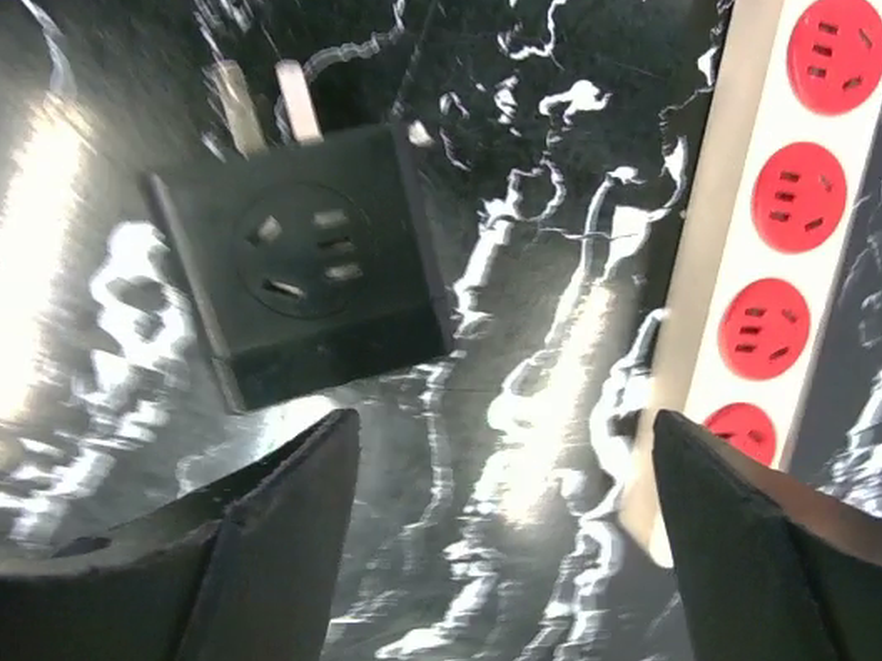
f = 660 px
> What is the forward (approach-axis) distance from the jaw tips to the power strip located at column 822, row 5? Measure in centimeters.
Approximately 12.3 cm.
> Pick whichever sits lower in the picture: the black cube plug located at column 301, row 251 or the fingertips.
The fingertips are lower in the picture.
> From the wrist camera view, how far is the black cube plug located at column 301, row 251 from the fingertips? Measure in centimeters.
Something like 6.0 cm.
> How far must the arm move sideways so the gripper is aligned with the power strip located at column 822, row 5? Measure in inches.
That's 3.8 in to the right.
